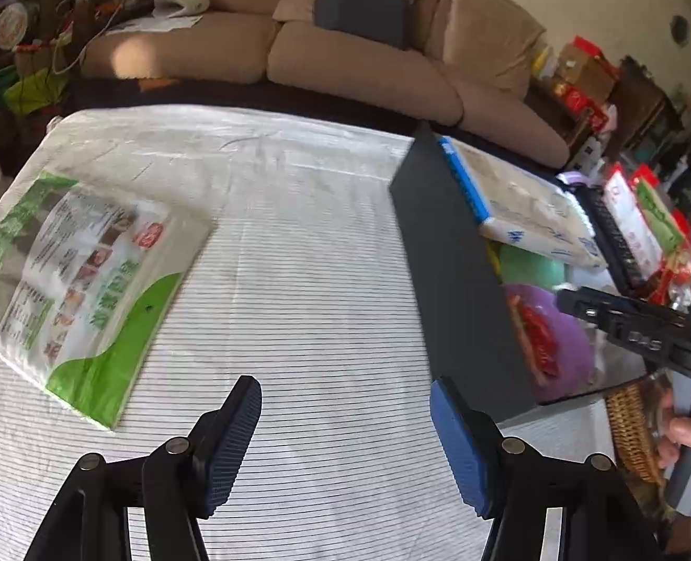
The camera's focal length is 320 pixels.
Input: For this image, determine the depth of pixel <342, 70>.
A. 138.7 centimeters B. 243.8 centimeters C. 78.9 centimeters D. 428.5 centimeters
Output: C
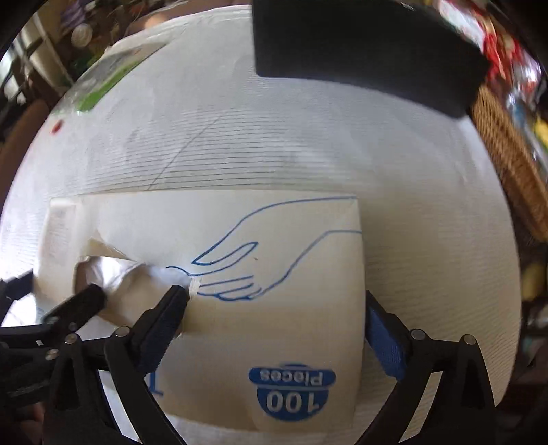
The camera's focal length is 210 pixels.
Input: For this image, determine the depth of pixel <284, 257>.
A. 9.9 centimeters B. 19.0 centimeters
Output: A
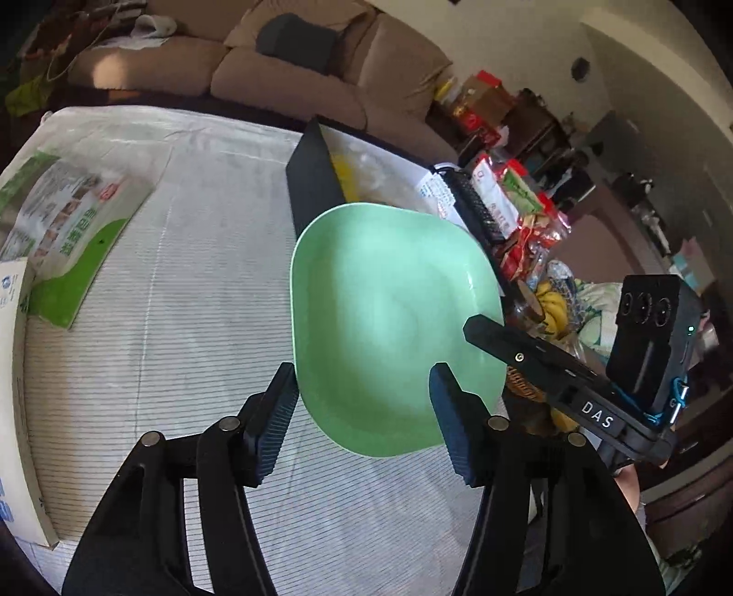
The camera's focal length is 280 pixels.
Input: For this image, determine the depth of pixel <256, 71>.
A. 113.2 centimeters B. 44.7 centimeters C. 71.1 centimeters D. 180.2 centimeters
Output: C
